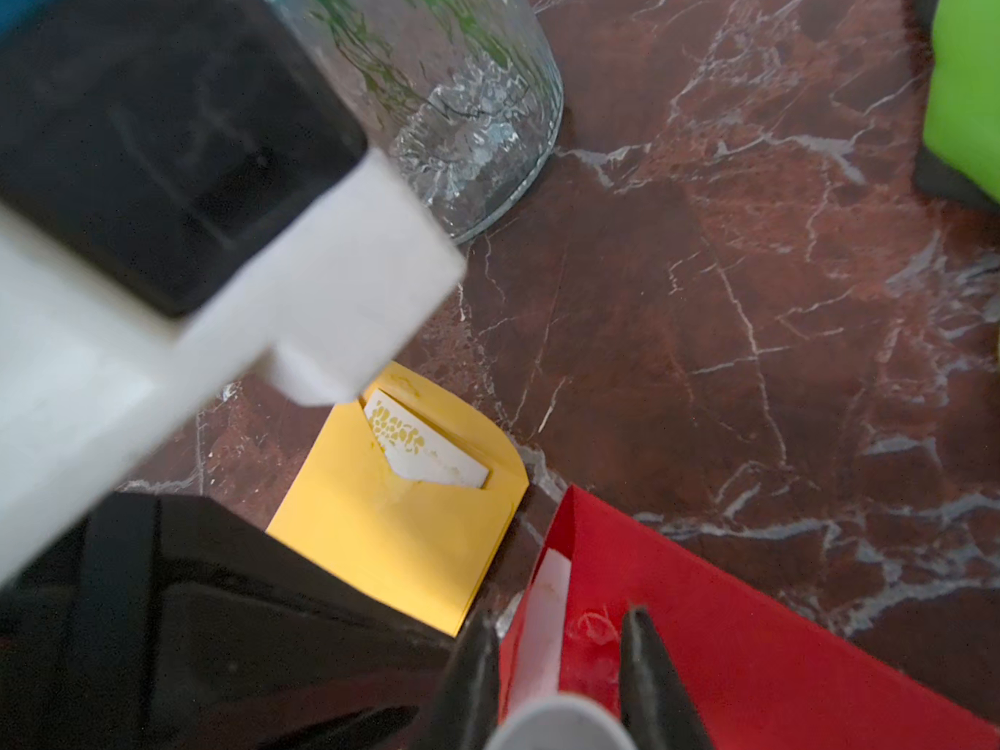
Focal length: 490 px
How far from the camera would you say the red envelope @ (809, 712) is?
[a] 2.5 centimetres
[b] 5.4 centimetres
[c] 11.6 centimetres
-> [c] 11.6 centimetres
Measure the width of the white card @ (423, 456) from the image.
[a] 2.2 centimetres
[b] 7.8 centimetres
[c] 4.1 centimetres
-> [a] 2.2 centimetres
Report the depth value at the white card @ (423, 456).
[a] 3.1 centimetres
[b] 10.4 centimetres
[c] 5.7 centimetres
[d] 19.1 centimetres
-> [d] 19.1 centimetres
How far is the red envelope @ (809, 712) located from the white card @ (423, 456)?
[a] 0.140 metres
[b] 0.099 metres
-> [a] 0.140 metres
